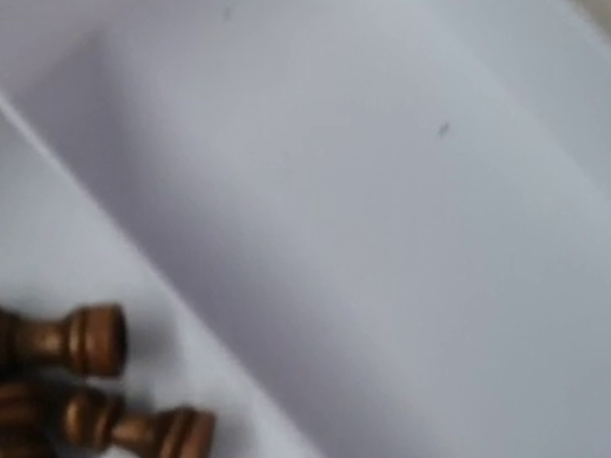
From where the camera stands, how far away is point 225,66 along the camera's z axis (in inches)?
6.61

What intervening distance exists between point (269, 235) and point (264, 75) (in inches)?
1.26

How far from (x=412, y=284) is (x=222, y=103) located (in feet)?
0.166

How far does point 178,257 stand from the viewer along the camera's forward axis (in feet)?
0.530

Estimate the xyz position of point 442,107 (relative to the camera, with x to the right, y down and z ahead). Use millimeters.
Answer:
(27, -24, 170)

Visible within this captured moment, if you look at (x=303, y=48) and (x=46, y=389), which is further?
(x=303, y=48)

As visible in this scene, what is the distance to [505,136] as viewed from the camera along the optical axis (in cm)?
17.0

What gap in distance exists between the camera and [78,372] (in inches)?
5.68

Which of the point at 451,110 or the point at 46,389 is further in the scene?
the point at 451,110

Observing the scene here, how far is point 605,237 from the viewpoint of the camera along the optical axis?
0.169 metres

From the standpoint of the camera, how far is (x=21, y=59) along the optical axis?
0.153 meters

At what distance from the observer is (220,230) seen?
0.163m

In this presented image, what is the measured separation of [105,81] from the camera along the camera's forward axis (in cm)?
16.5

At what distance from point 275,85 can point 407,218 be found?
0.037 m

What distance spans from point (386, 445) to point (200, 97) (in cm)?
7.6

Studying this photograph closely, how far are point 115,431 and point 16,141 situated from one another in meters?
0.060

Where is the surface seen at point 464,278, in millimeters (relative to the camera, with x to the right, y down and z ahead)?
(31, 9, 165)

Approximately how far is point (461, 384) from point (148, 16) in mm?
95

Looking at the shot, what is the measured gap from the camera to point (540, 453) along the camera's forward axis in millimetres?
161

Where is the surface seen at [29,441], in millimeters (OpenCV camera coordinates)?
(-48, 37, 143)

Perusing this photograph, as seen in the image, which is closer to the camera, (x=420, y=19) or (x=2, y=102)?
(x=2, y=102)
